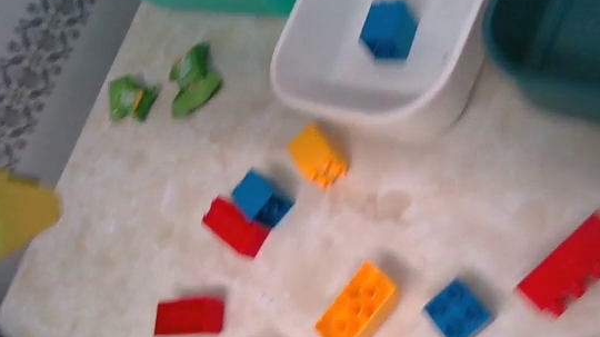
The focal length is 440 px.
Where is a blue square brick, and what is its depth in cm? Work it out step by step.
Pixel: (457, 311)
Opposite edges: (439, 291), (477, 334)
Size in the image = √((477 − 439)² + (334 − 291)²) = 57 px
True size ≈ 3.4 cm
Depth = focal length × true size ÷ size in the image = 440 × 3.4 ÷ 57 = 26.2 cm
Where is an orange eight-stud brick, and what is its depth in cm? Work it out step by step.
Pixel: (357, 307)
Opposite edges: (338, 295), (378, 327)
Size in the image = √((378 − 338)² + (327 − 295)²) = 51 px
True size ≈ 3.6 cm
Depth = focal length × true size ÷ size in the image = 440 × 3.6 ÷ 51 = 31.1 cm
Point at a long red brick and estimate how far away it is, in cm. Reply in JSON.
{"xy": [572, 261], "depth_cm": 24.0}
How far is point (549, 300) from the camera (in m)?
0.240
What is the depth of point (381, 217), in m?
0.343
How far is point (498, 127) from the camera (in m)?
0.318
